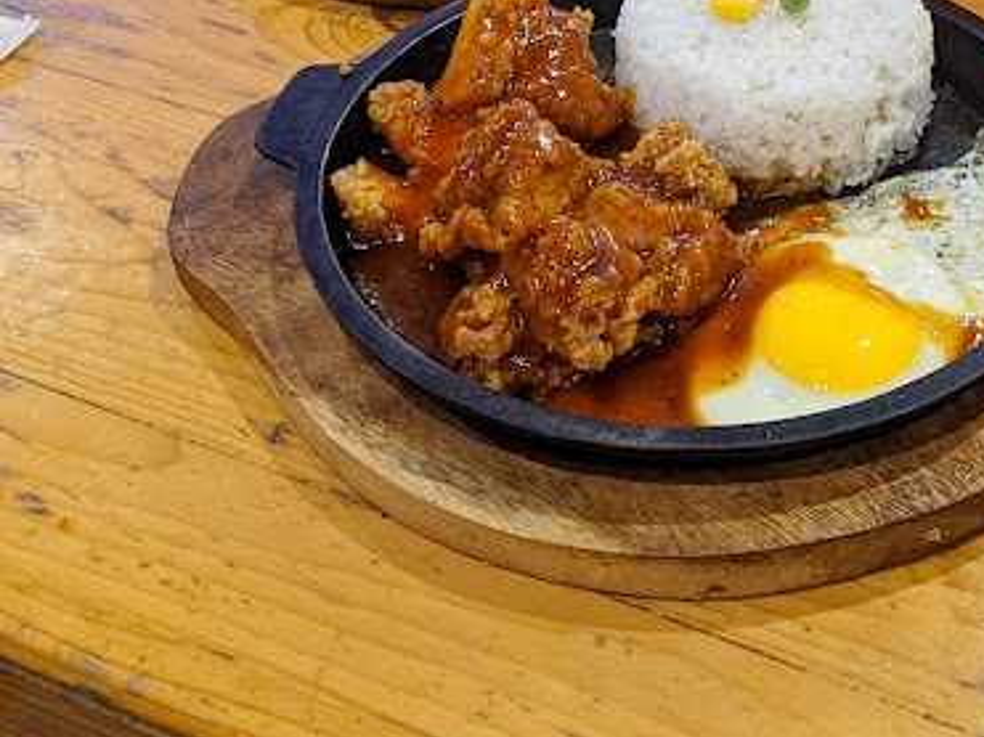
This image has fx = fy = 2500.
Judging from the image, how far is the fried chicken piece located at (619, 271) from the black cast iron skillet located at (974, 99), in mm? Around 135 mm, point to point.
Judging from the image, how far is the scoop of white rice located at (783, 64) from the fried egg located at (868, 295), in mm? Around 75 mm, point to point.
